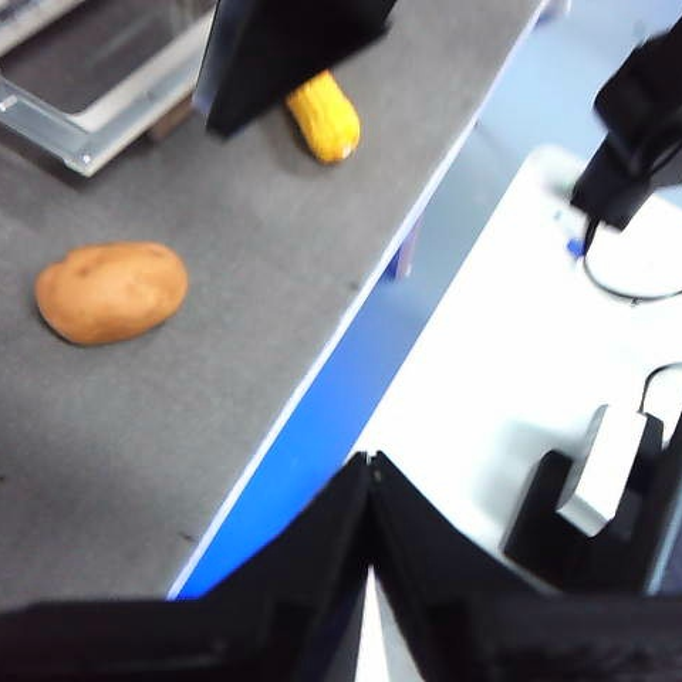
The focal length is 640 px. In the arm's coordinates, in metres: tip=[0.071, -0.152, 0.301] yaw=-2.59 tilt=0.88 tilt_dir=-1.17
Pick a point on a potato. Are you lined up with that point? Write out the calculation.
Potato: at (111, 291)
Spot straight below the gripper: (282, 639)
Gap right in the image ≈ -0.124 m
Gap up in the image ≈ 0.201 m
Image right, in the arm's axes = (cos(yaw), sin(yaw)) = (cos(-2.59), sin(-2.59)) = (-0.852, -0.524)
Image up, in the arm's axes = (-sin(yaw), cos(yaw)) = (0.524, -0.852)
Move = gap right × image right + gap up × image up = -0.124 × (-0.852, -0.524) + 0.201 × (0.524, -0.852) = (0.211, -0.106) m
Target = tip + move = (0.071, -0.152) + (0.211, -0.106) = (0.282, -0.258) m
Distance to move = √(0.211² + (-0.106)²) = 0.236 m
Lined up (within 0.02 m)? 0.236 ≥ 0.02, so no
